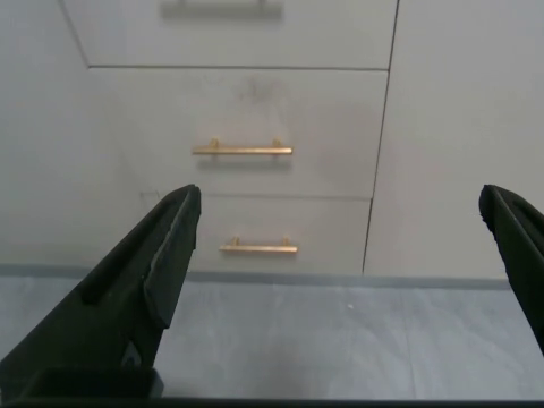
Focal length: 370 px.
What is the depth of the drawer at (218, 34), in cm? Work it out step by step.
Actual size ≈ 40.1 cm
Endpoints: (77, 34), (391, 34)
Apparent size = 391 - 77 = 314 px
Distance from the camera = focal length * actual size / apparent size = 370 * 40.1 / 314 = 47.3 cm
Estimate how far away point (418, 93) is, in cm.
51.7
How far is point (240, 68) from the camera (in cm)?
49.9
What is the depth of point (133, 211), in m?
0.704
